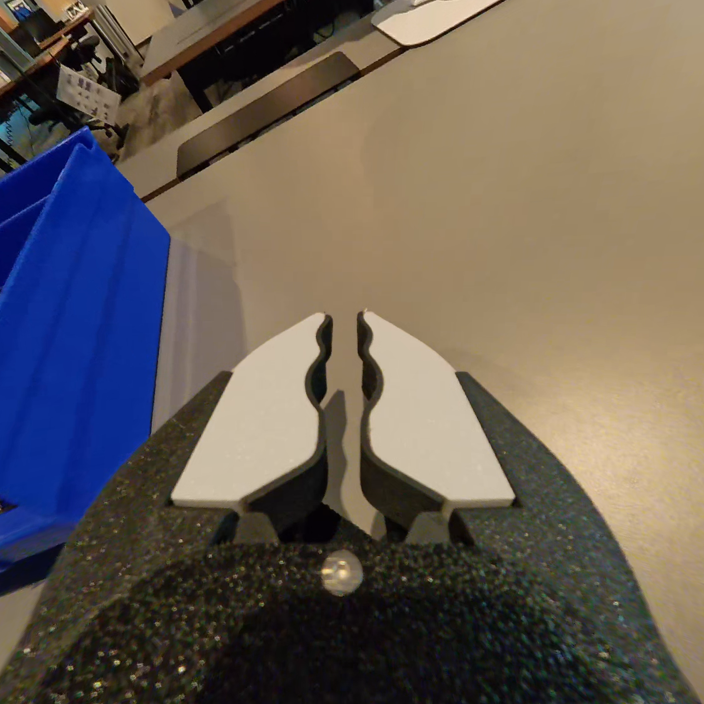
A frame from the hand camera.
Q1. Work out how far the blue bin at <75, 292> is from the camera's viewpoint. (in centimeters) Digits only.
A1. 19.5

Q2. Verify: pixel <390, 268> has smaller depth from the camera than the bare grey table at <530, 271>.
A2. No.

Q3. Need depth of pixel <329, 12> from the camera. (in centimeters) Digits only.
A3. 133.5

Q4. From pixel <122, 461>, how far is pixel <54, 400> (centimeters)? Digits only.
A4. 4.9

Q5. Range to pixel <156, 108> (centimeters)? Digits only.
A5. 361.3

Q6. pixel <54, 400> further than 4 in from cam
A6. Yes.

